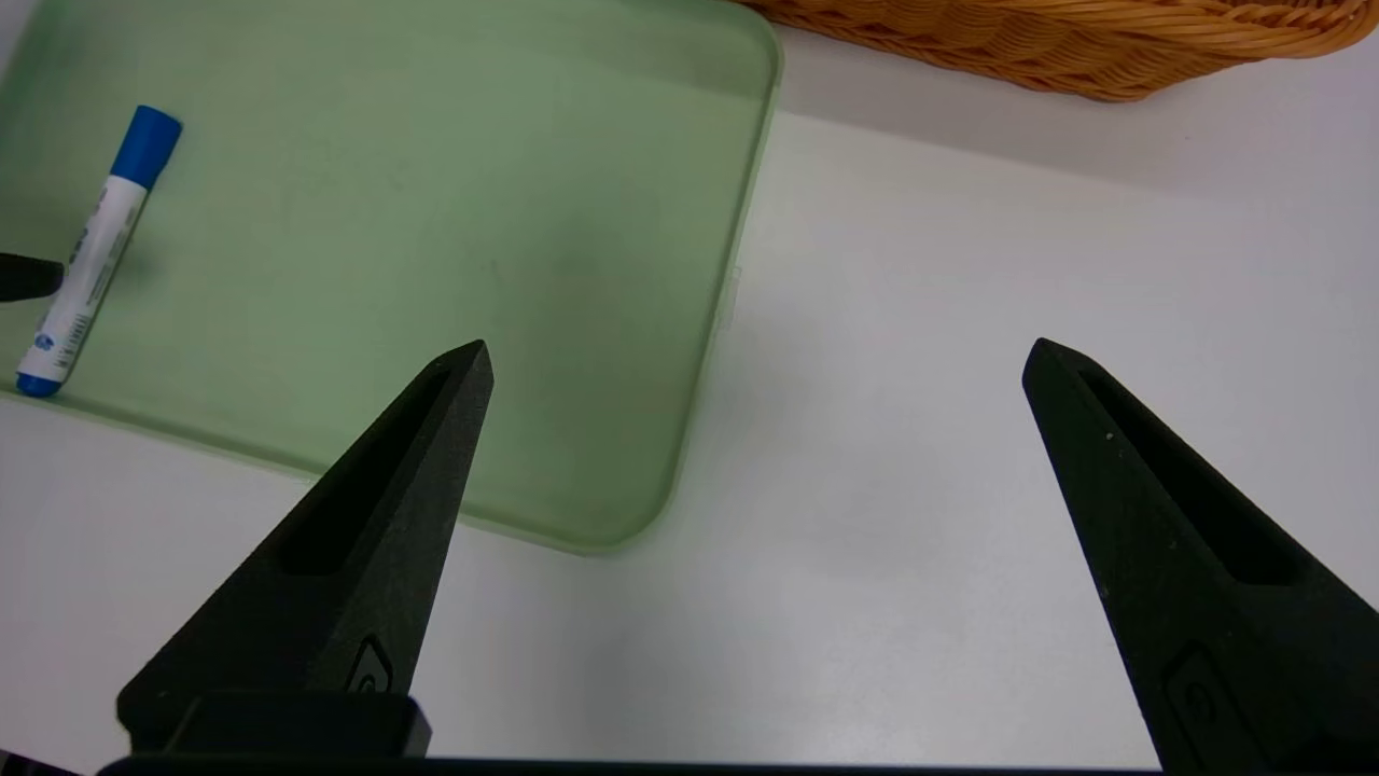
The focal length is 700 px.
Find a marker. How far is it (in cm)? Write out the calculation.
Position in the image: (86, 260)
Edges: (32, 395), (163, 113)
Size in the image = √((163 - 32)² + (395 - 113)²) = 311 px
True size ≈ 14.6 cm
Distance = focal length × true size / size in the image = 700 × 14.6 / 311 = 32.9 cm
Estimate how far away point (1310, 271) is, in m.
0.315
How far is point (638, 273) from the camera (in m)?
0.325
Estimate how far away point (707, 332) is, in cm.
31.8
